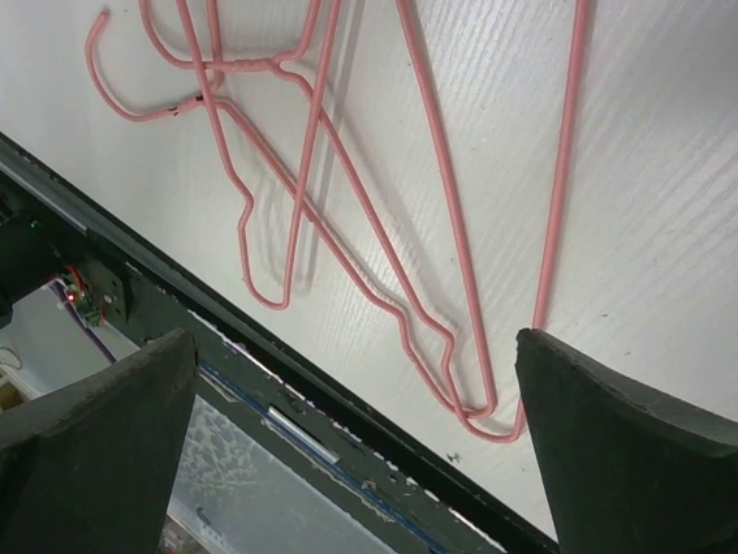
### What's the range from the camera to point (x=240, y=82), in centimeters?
27.7 cm.

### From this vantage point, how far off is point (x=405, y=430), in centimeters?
37.1 cm.

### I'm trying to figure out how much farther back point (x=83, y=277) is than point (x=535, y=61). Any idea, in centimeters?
30.6 cm.

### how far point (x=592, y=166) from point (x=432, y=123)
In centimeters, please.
6.4 cm.

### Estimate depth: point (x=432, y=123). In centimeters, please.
22.8 cm.

